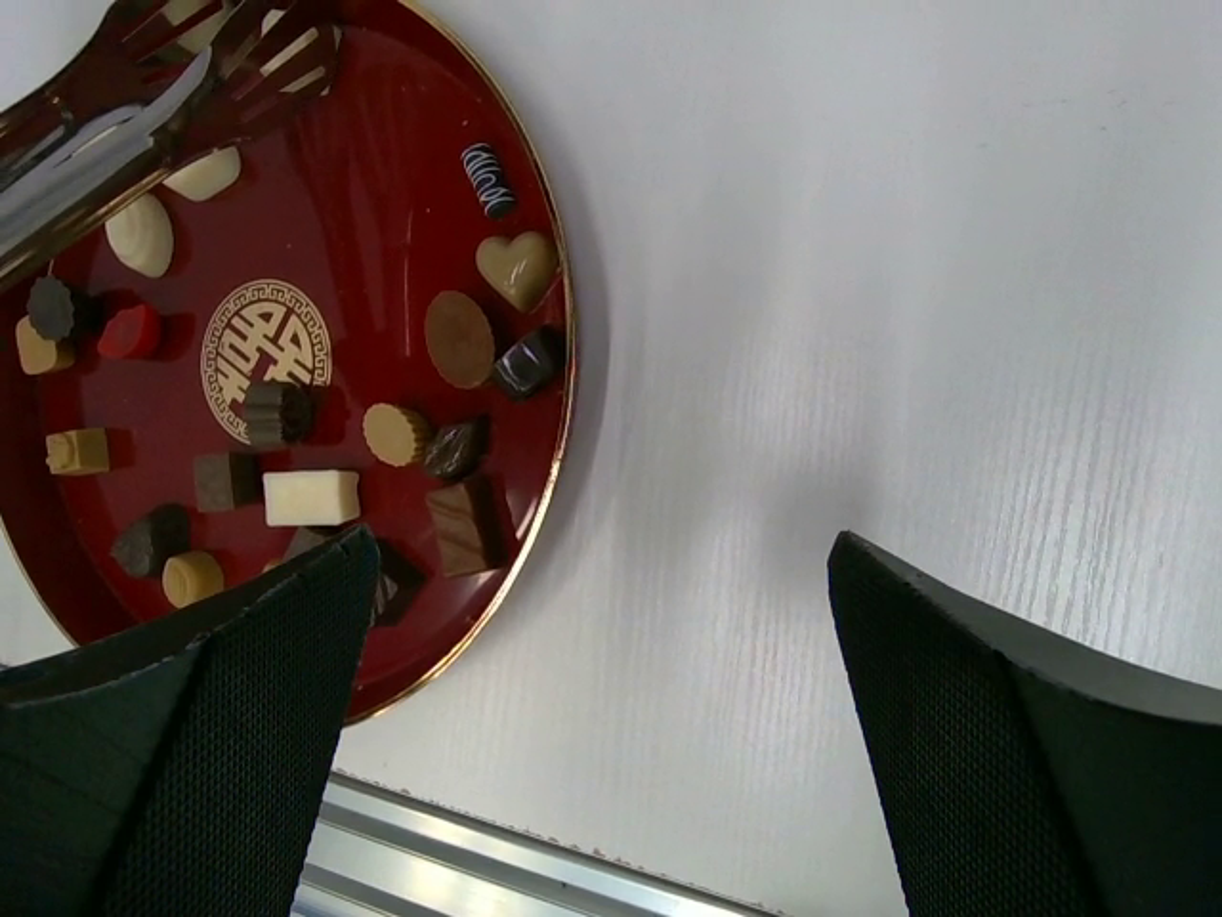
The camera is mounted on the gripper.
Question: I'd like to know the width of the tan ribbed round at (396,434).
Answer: 2.6 centimeters

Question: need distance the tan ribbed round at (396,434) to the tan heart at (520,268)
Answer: 7.5 centimeters

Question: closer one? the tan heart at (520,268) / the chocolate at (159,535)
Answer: the tan heart

